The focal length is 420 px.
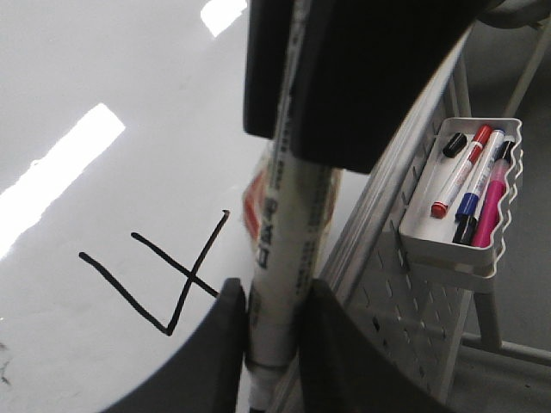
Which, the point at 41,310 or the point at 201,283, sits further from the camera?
the point at 201,283

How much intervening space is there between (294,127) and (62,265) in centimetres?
15.2

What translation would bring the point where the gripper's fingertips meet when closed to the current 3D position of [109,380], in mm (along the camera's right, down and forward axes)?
(-68, 45, 59)

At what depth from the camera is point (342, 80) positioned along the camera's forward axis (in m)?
0.079

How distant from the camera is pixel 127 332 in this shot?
0.611 ft

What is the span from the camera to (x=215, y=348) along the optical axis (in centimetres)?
7.9

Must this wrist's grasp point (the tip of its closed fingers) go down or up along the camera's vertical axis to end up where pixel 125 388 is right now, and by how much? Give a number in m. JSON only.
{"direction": "down", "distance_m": 0.049}

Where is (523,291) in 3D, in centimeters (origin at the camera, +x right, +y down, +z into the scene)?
(68.1, 28.0, 117.8)

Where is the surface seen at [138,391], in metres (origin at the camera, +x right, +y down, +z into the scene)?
(-0.021, 0.031, 0.065)

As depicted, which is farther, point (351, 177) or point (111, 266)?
point (351, 177)

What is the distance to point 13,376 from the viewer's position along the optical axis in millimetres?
166

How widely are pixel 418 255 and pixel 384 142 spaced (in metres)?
0.383

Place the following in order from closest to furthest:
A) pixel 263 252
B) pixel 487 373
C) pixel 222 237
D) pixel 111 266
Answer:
pixel 263 252 → pixel 111 266 → pixel 222 237 → pixel 487 373

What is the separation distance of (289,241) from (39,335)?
13.8 centimetres

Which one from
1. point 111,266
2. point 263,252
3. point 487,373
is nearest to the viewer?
point 263,252

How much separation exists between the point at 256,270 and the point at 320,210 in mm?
22

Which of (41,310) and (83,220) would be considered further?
(83,220)

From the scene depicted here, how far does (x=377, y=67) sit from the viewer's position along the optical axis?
0.260ft

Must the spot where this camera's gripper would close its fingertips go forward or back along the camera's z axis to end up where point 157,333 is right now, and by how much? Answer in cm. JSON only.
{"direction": "forward", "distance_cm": 7.3}

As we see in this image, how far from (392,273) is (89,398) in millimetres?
322

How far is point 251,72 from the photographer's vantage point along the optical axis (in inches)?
4.19

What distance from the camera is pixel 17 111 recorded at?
0.715 ft

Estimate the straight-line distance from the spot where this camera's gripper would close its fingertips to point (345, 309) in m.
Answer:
0.114

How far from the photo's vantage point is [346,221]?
0.251 m

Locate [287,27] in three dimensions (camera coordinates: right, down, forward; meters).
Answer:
(0.003, -0.037, 0.097)

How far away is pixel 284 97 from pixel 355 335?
5.1 centimetres

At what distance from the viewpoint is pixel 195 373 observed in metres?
0.071
